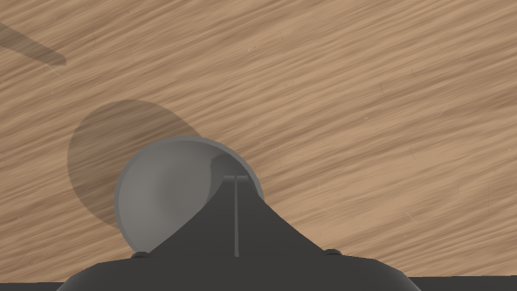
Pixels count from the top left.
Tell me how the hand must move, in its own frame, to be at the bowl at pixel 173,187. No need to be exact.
left: 41 millimeters, down: 30 millimeters, forward: 63 millimeters
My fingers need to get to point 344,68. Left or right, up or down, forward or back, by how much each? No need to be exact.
right: 67 millimeters, up: 47 millimeters, forward: 64 millimeters
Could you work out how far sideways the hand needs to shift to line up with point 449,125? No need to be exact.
right: 135 millimeters
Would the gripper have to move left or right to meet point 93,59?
left
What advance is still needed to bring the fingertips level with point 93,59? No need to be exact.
~69 millimeters
